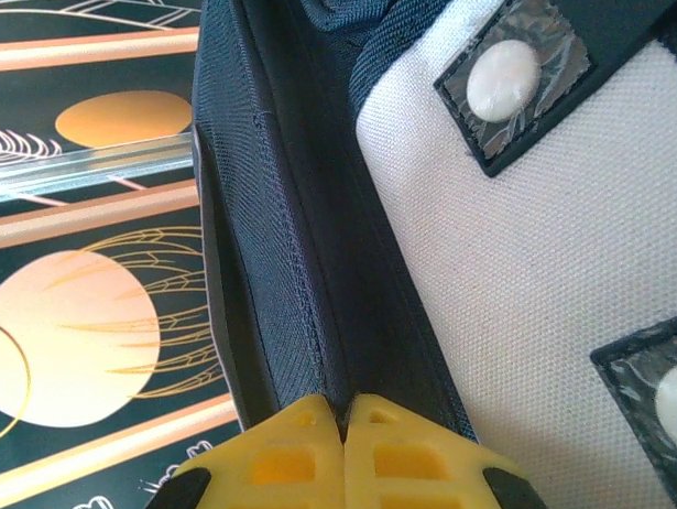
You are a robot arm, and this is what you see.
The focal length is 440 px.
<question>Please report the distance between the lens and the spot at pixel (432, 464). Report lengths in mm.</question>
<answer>roughly 70 millimeters</answer>
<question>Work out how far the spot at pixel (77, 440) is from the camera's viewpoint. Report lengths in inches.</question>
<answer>roughly 24.3 inches</answer>
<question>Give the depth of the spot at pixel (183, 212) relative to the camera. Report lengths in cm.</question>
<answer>roughly 71.1 centimeters</answer>
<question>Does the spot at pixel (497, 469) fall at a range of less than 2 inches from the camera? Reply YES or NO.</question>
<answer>NO</answer>
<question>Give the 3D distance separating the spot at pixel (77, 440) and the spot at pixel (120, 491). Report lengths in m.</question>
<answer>roughly 0.098 meters</answer>
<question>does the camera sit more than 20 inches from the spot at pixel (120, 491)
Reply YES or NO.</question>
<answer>YES</answer>
